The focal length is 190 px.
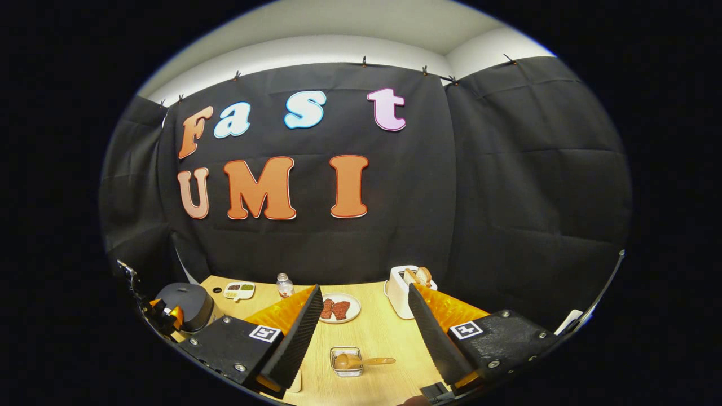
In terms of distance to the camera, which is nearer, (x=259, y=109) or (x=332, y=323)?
(x=332, y=323)

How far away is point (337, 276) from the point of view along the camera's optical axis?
82.5cm

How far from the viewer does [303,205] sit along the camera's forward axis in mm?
751

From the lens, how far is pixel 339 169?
75.2 centimetres

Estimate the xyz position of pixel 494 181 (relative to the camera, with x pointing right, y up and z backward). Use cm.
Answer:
(57.7, 12.9, -61.8)

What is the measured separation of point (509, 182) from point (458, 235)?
0.406 metres

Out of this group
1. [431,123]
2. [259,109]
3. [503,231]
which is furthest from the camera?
[431,123]

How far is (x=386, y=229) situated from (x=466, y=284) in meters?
0.540

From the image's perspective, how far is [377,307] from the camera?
0.607 meters

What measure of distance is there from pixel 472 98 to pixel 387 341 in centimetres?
126.0

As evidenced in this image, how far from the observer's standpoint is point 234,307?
503 millimetres

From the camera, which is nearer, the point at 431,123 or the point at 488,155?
the point at 488,155

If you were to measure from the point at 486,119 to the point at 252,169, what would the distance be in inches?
44.49

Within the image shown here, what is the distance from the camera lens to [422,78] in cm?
73.9

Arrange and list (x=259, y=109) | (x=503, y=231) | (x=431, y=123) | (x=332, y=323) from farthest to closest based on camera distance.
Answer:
1. (x=431, y=123)
2. (x=259, y=109)
3. (x=503, y=231)
4. (x=332, y=323)

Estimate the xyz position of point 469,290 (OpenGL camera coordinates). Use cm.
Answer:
(53.5, -47.5, -69.2)

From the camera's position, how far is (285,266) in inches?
30.73

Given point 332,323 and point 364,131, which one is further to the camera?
point 364,131

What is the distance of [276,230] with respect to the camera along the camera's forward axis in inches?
29.47

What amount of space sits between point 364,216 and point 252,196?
0.527m

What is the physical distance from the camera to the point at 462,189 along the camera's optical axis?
800 mm

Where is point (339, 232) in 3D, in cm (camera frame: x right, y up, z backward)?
(-10.5, -12.9, -79.4)

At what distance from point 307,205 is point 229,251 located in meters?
0.539
